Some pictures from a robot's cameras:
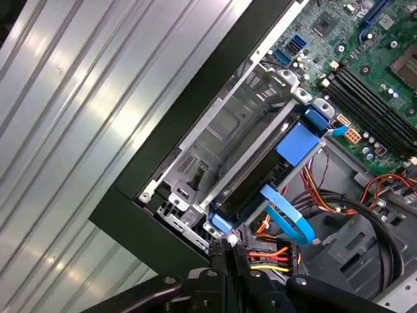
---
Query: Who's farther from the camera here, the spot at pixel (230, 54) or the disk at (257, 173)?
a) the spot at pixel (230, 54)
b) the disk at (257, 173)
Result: b
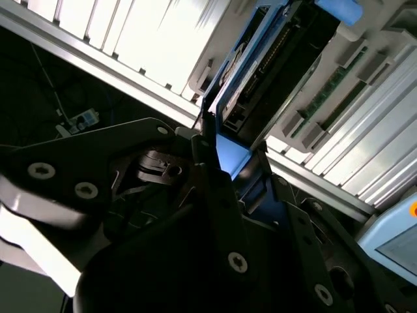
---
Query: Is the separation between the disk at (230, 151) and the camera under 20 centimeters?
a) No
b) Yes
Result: b
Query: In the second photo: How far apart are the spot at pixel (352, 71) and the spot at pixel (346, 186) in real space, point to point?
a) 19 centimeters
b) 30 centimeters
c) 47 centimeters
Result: a
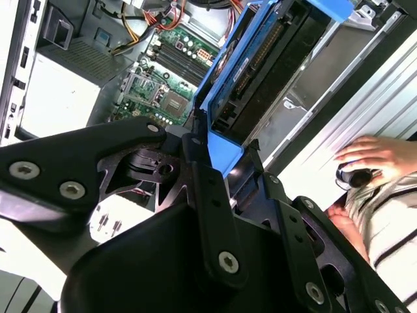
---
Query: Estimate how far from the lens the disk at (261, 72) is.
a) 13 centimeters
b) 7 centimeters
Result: a
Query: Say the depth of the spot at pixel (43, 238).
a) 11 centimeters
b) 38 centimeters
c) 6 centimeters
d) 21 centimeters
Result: c
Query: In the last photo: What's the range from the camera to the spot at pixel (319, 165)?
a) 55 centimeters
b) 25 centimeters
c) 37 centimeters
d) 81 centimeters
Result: a
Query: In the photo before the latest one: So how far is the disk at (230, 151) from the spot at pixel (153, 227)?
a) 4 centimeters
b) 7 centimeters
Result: b
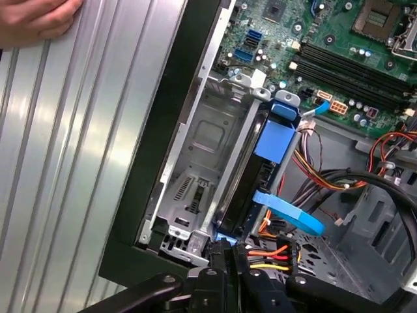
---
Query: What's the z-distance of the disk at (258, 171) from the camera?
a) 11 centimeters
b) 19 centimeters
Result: b
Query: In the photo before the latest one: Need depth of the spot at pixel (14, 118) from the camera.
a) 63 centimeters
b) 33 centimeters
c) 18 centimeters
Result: b
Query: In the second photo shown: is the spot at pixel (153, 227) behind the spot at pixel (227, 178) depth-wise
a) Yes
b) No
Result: b
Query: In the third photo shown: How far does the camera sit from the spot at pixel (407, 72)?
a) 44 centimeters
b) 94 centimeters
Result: a
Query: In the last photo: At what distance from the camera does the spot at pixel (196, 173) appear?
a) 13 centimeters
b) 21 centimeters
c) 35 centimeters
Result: c
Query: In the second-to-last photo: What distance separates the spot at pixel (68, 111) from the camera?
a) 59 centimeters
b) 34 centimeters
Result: b
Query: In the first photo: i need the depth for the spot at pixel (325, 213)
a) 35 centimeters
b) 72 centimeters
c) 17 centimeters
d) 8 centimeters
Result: a
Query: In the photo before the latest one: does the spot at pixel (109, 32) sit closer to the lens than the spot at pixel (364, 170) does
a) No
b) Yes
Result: b
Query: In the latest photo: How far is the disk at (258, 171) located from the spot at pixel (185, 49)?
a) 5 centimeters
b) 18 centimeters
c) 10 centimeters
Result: c
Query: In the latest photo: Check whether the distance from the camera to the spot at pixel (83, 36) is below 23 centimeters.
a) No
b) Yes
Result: a
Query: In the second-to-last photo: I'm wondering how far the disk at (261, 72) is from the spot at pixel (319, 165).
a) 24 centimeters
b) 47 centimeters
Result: b
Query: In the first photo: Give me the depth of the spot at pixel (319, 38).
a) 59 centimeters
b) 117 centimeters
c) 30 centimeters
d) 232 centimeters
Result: c
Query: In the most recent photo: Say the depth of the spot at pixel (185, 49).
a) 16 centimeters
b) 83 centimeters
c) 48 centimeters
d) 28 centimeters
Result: a
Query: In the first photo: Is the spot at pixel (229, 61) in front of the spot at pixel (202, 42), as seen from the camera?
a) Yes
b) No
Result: a
